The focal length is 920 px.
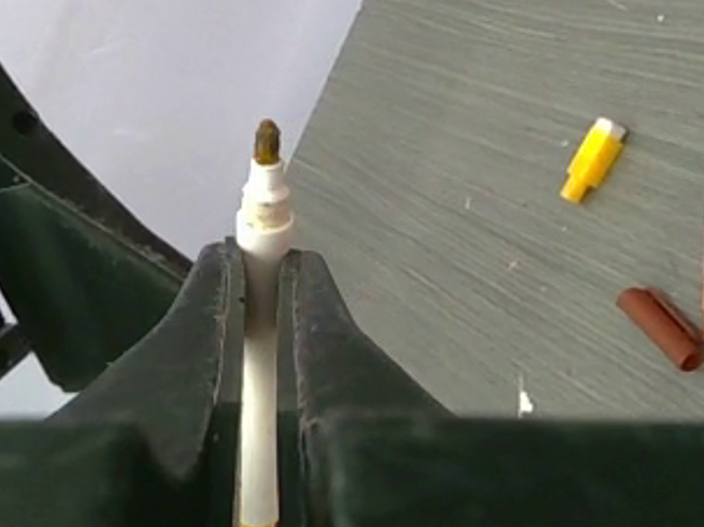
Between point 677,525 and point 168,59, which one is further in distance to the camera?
point 168,59

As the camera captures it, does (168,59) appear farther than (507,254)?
Yes

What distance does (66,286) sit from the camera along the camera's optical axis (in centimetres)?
19.8

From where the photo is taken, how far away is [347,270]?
0.584m

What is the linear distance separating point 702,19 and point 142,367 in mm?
378

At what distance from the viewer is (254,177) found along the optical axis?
13.7cm

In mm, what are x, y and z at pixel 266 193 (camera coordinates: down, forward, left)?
(-11, 136, 13)

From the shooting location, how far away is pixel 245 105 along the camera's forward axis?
721mm

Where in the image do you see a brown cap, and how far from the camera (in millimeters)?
(661, 328), 370 millimeters

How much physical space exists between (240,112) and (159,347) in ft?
2.093

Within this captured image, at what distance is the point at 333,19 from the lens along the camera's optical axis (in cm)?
72.5

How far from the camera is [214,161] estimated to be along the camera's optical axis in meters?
0.726

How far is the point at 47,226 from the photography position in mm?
190

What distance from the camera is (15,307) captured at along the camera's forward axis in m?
0.211

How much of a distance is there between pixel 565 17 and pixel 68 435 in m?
0.481

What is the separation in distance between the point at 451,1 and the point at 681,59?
0.200 metres

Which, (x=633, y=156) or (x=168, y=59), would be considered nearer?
(x=633, y=156)

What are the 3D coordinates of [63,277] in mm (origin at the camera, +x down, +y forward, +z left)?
(3, 197, 63)
